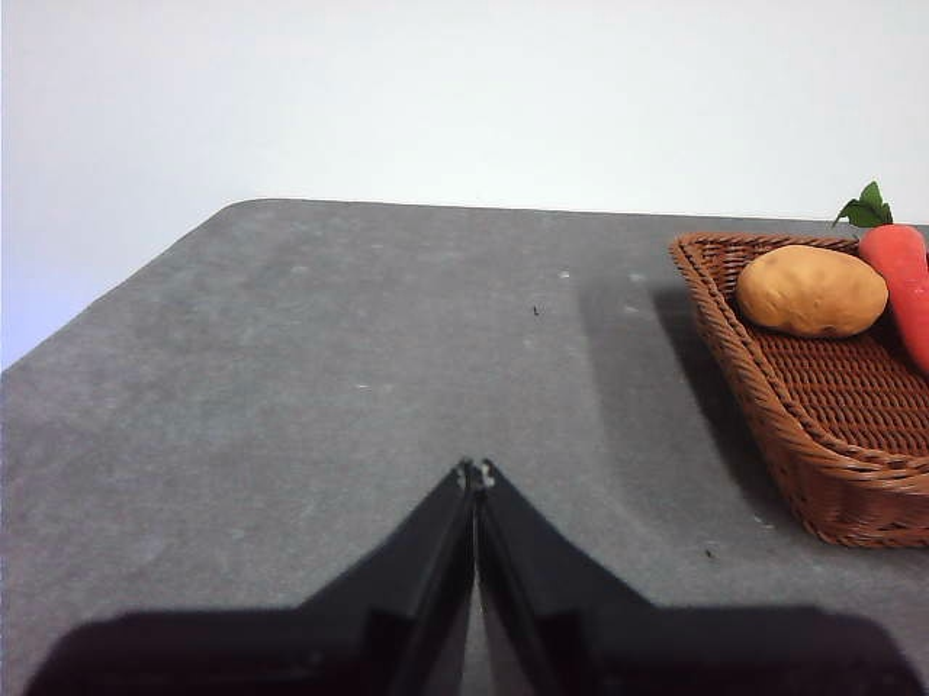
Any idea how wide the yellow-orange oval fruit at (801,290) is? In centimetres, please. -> Approx. 6.0 cm.
